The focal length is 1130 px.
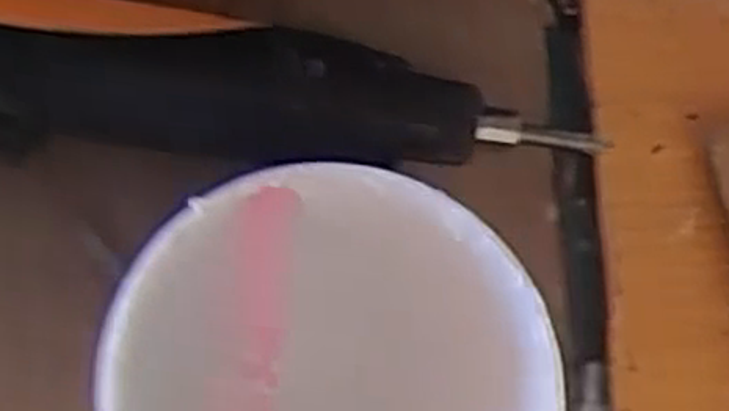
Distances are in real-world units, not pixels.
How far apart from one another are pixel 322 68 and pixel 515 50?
0.08 metres

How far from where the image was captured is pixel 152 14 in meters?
0.32

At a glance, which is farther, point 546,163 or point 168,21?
point 546,163

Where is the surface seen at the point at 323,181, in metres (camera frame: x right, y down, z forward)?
(-0.009, -0.005, 0.240)

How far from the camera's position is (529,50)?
36.7 centimetres

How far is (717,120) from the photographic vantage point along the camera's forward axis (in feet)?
1.18

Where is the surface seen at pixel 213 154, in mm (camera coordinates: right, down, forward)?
(-42, -14, 314)

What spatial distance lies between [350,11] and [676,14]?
102 mm

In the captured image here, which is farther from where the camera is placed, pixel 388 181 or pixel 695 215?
pixel 695 215

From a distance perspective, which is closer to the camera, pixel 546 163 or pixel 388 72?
pixel 388 72

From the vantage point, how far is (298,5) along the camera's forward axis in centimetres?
35.2

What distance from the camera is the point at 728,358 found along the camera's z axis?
0.35m

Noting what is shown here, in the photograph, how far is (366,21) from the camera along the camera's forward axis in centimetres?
35.9

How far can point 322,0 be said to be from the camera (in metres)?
0.35

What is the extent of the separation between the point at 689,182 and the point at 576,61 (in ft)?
0.17

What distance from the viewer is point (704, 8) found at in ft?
1.19

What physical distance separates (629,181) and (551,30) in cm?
5.5

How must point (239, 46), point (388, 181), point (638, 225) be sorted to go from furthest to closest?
point (638, 225)
point (239, 46)
point (388, 181)

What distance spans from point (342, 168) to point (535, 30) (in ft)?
0.49

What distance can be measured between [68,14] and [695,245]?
0.654 feet

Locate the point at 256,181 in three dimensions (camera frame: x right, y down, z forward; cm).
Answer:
(-2.3, -0.5, 23.6)

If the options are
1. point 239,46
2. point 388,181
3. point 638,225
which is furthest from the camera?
point 638,225

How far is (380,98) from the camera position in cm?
31.7
